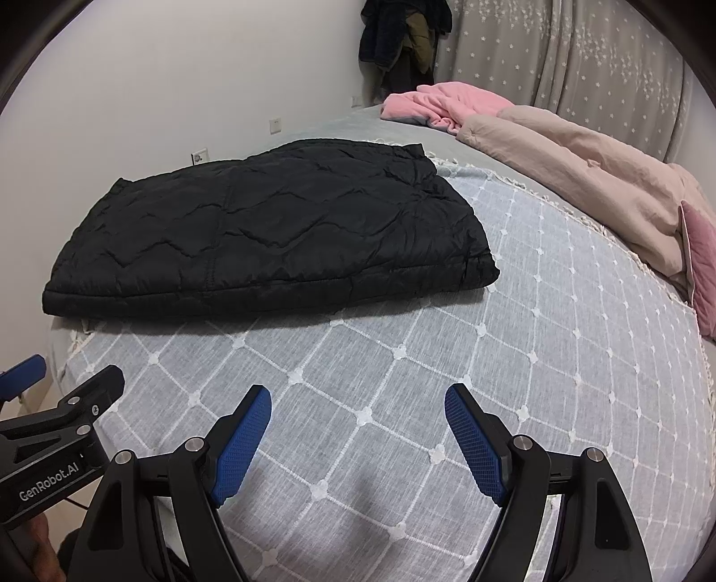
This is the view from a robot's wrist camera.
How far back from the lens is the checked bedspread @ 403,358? 24.7 cm.
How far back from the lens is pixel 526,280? 31.8 cm.
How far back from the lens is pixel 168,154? 71.9 cm.
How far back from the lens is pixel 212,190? 29.4 cm.
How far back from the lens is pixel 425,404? 22.1 cm.
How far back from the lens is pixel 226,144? 93.1 cm.
